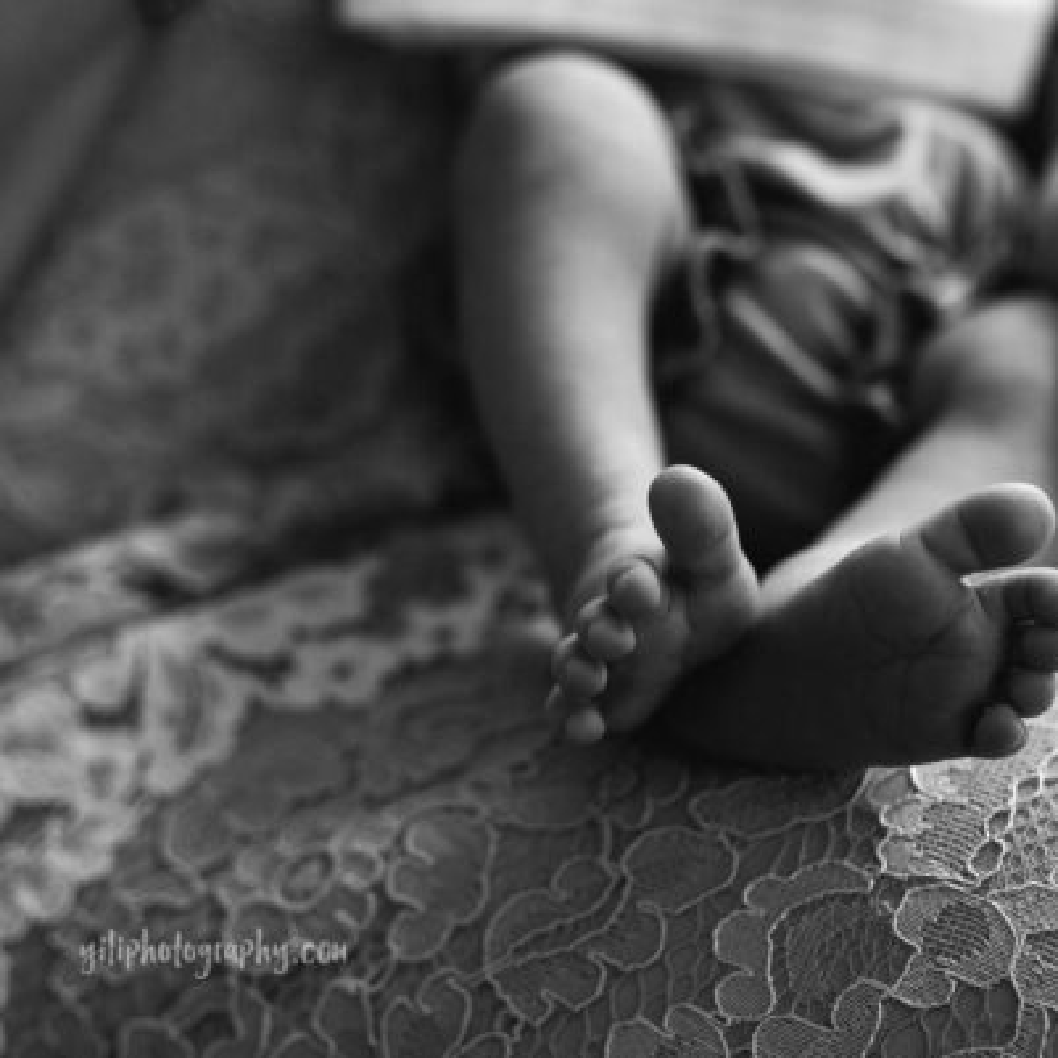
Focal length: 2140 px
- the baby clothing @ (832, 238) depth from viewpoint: 555 mm
